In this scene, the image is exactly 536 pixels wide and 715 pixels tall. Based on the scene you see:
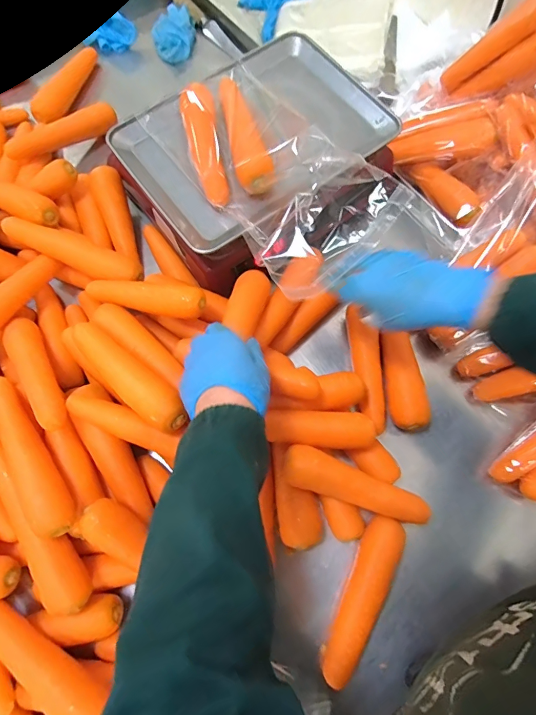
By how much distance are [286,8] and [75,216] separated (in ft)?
1.96

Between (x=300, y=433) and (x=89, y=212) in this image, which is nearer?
(x=300, y=433)

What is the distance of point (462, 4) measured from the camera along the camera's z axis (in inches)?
26.57

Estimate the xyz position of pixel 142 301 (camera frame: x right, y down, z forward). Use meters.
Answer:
(-0.149, -0.067, 0.482)

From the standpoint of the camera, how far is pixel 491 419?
51.3cm

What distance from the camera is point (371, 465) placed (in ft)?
1.53

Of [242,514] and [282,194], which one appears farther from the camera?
[282,194]

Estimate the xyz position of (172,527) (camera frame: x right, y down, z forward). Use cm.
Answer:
(-6.6, 11.9, 28.3)

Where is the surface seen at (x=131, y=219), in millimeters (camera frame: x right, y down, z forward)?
(-203, -206, 606)

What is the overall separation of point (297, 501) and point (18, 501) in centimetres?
28.8

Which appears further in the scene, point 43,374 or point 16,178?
point 16,178

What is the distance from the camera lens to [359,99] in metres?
0.55

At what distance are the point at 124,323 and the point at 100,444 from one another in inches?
5.52

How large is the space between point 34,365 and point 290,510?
0.33 m

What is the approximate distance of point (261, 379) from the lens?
0.37 meters

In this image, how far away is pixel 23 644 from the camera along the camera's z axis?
0.39 meters

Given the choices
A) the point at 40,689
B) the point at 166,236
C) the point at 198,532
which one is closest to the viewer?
the point at 198,532

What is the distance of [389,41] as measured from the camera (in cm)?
70.4

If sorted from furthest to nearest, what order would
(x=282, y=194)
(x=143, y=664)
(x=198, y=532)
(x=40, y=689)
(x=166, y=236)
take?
(x=166, y=236) → (x=282, y=194) → (x=40, y=689) → (x=198, y=532) → (x=143, y=664)

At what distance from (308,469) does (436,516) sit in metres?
0.19

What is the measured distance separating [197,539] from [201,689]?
7.8 cm

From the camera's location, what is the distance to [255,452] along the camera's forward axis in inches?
12.81

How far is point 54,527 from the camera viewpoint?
392 mm
